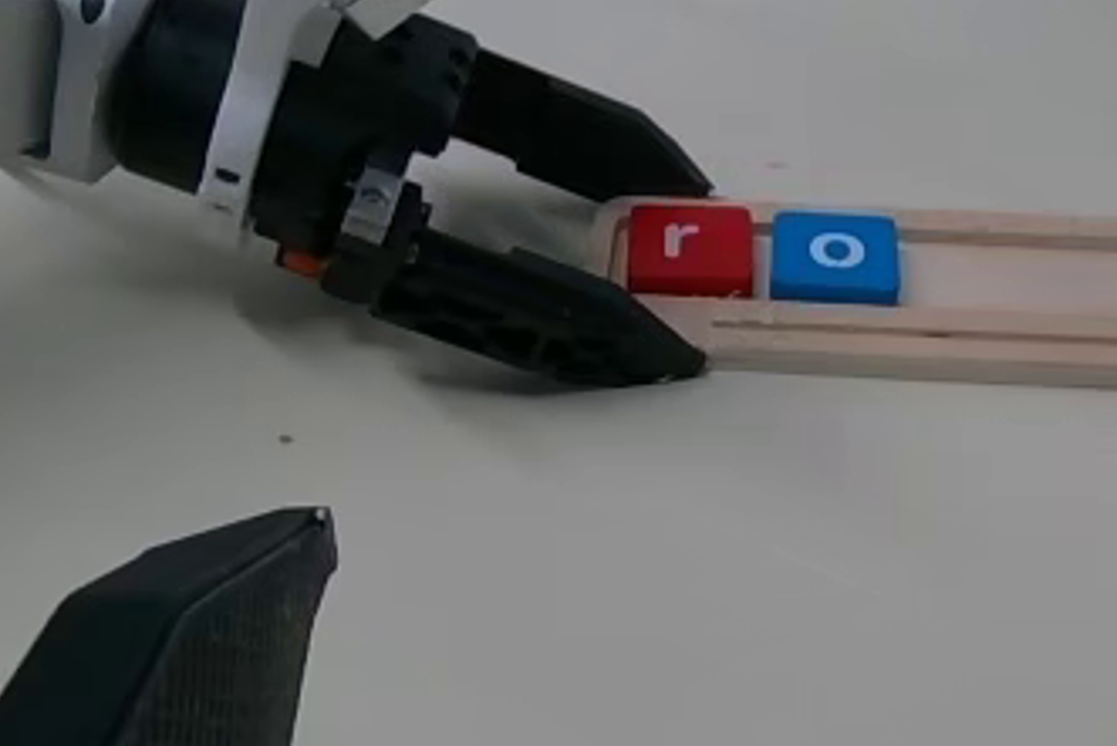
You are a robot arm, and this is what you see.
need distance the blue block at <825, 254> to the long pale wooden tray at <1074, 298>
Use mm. about 64 millimetres
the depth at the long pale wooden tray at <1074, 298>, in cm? about 33.6 centimetres
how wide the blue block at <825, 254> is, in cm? about 3.1 centimetres
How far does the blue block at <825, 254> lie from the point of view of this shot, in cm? about 33.8 centimetres
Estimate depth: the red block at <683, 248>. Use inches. about 13.3 inches
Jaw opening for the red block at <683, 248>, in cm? about 3.1 centimetres
